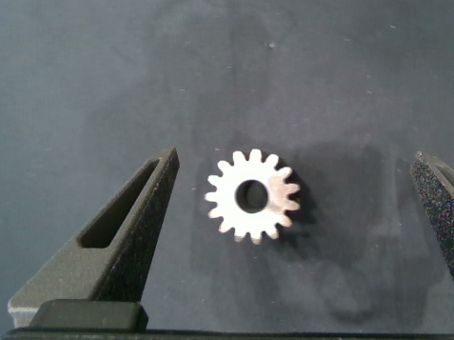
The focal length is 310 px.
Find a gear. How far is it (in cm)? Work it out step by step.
Position in the image: (248, 170)
Edges: (247, 233), (259, 151)
Apparent span = sqrt((259 - 247)**2 + (233 - 151)**2) = 83 px
Physical span ~ 3.7 cm
Depth = focal length * physical span / apparent span = 310 * 3.7 / 83 = 13.8 cm
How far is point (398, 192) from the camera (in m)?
0.15
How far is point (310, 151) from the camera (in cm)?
15.8
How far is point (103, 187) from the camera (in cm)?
16.9
